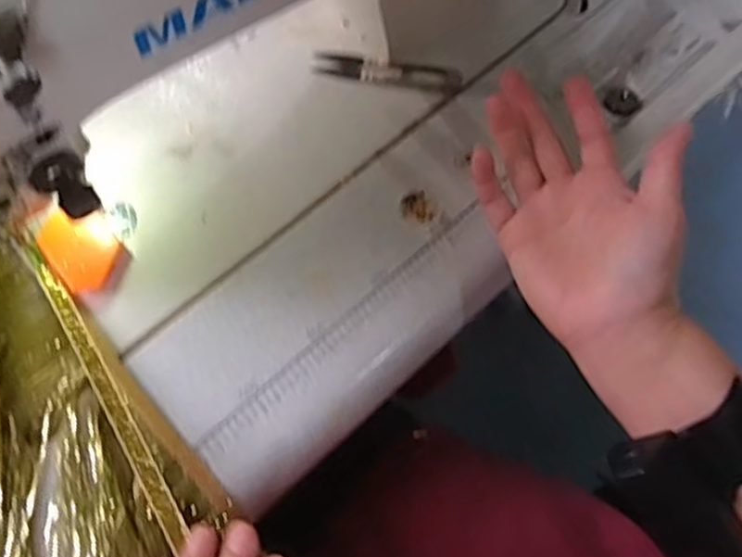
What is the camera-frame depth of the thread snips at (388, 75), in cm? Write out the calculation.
Edges: (313, 61), (462, 83)
Real span parallel to the image plane: about 10.3 cm
Span in pixels = sqrt((462 - 313)^2 + (83 - 61)^2) = 151 px
Focal length: about 710 px
Distance from the camera = focal length * real span / span in pixels = 710 * 10.3 / 151 = 48.4 cm
